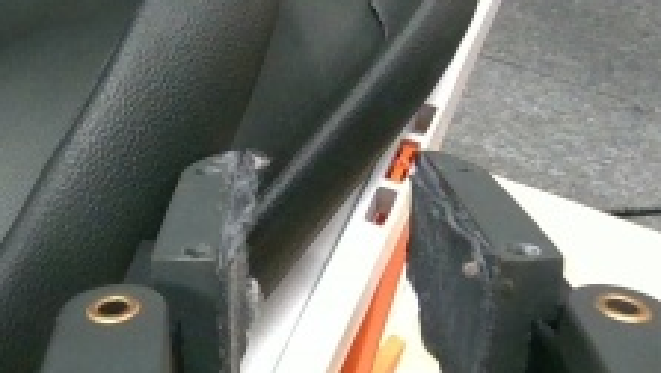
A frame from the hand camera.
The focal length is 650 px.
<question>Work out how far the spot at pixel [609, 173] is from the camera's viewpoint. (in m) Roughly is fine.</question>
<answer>The spot at pixel [609, 173] sits about 1.11 meters away.</answer>
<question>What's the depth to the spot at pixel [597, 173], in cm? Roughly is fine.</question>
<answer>Somewhere near 111 centimeters.</answer>
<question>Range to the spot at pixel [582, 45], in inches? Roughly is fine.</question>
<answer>Its depth is about 50 inches.</answer>
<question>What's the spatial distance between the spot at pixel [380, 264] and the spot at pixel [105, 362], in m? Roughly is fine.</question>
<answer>They're about 0.09 meters apart.</answer>
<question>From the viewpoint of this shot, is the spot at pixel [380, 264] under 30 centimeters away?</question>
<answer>Yes.</answer>
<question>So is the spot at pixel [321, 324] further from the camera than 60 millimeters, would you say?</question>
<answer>Yes.</answer>
